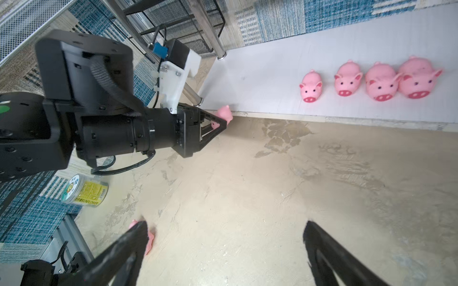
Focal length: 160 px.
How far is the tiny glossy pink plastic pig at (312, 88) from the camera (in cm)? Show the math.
Physical size ≈ 3.5 cm
Endpoints: (302, 80), (320, 94)
Size in pixels = √((320 - 302)² + (94 - 80)²) = 23 px
Distance = focal length · physical size / size in pixels = 160 · 3.5 / 23 = 24.3 cm
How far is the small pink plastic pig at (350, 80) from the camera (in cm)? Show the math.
Physical size ≈ 3.5 cm
Endpoints: (337, 72), (358, 86)
Size in pixels = √((358 - 337)² + (86 - 72)²) = 25 px
Distance = focal length · physical size / size in pixels = 160 · 3.5 / 25 = 22.4 cm
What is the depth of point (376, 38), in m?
0.265
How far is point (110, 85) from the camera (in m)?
0.147
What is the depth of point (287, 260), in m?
0.240
